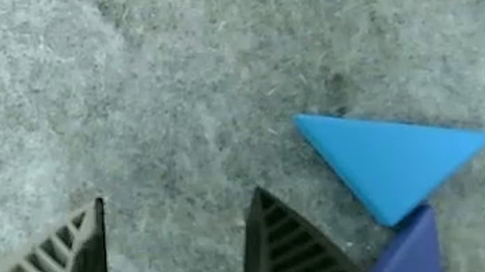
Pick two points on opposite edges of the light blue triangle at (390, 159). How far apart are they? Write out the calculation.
Actual span ≈ 2.4 cm
Endpoints: (385, 223), (394, 123)
Span in pixels = √((394 − 385)² + (223 − 123)²) = 100 px
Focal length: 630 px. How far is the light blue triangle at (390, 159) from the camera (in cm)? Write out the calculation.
Depth = focal length × actual span / span in pixels = 630 × 2.4 / 100 = 15.1 cm
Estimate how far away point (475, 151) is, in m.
0.151
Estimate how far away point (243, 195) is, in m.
0.156
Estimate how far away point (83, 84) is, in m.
0.159
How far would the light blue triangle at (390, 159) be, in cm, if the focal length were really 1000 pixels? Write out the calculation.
Depth = focal length × actual span / span in pixels = 1000 × 2.4 / 100 = 24.0 cm
